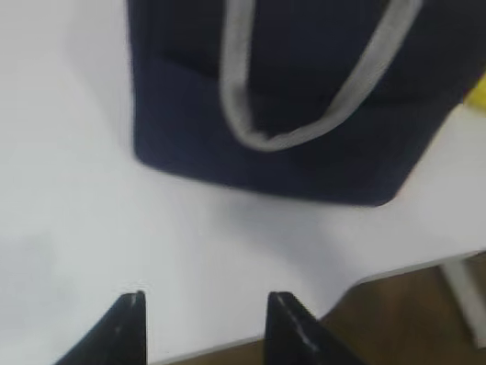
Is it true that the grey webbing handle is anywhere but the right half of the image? no
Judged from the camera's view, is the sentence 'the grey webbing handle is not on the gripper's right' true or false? false
